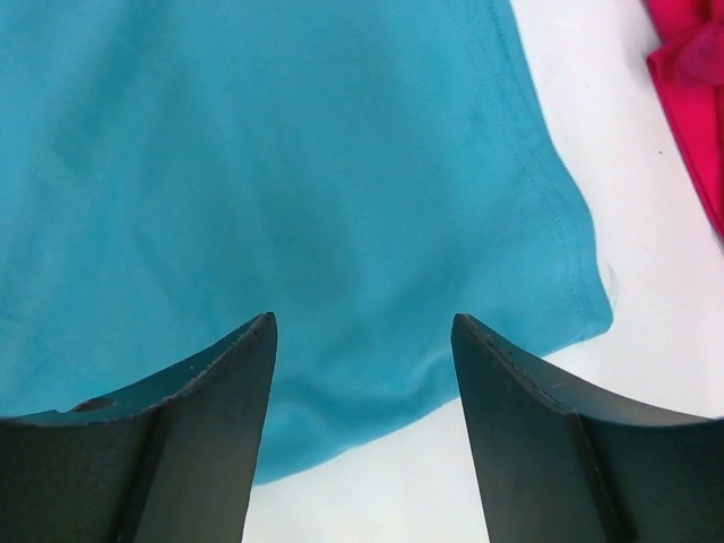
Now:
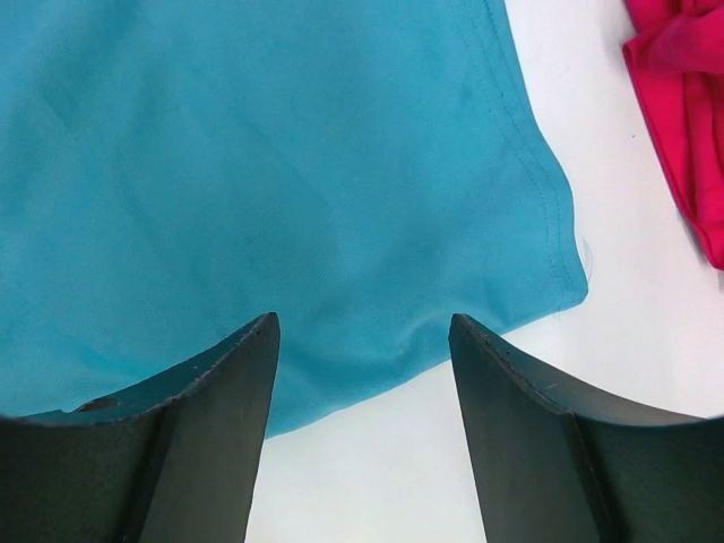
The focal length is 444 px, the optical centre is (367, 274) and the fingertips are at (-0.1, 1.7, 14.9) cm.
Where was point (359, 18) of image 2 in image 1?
[362, 48]
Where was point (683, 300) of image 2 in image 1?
[719, 324]
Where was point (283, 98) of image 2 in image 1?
[289, 136]
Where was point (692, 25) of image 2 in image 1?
[721, 36]
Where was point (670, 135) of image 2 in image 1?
[701, 150]
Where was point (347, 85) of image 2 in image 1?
[353, 117]
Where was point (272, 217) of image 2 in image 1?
[281, 256]
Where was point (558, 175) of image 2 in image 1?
[577, 202]
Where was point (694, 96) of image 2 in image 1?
out of view
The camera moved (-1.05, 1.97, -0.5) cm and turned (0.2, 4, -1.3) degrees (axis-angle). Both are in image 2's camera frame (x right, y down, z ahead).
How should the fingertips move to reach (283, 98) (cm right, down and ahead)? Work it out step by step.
Same point in image 1: (289, 136)
Lens distortion: small
Corrected for the turn = (289, 136) rotated by (-0.2, -4, 1.3) degrees = (260, 134)
Shift in y = 134 - 98 = 36 px
Pixels from centre = 134 - 274 = -140 px
Depth = (focal length * move down - pixels from centre * move ahead) / shift = (444 * 1.97 - (-140) * (-0.5)) / 36 = (874.68 - 70) / 36 = 804.68 / 36 = 22.4 cm
Right of the camera = (x - centre x) * depth / focal length = (283 - 367) * 22.4 / 444 = -4.2 cm
Down from the camera = (y - centre y) * depth / focal length = (98 - 274) * 22.4 / 444 = -8.9 cm
From the fingertips = (right, down, depth) - fingertips = (-4.2, -8.9, 22.4) - (-0.1, 1.7, 14.9) = (-4.1, -10.6, 7.5) cm
Between the fingers? no
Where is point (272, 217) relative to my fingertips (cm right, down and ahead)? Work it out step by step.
Same point in image 1: (281, 256)
Lens distortion: small
Corrected for the turn = (281, 256) rotated by (-0.2, -4, 1.3) degrees = (249, 255)
Shift in y = 255 - 217 = 38 px
Pixels from centre = 255 - 274 = -19 px
Depth = (focal length * move down - pixels from centre * move ahead) / shift = (444 * 1.97 - (-19) * (-0.5)) / 38 = (874.68 - 9.5) / 38 = 865.18 / 38 = 22.8 cm
Right of the camera = (x - centre x) * depth / focal length = (272 - 367) * 22.8 / 444 = -4.9 cm
Down from the camera = (y - centre y) * depth / focal length = (217 - 274) * 22.8 / 444 = -2.9 cm
From the fingertips = (right, down, depth) - fingertips = (-4.9, -2.9, 22.8) - (-0.1, 1.7, 14.9) = (-4.8, -4.6, 7.9) cm
Between the fingers? no
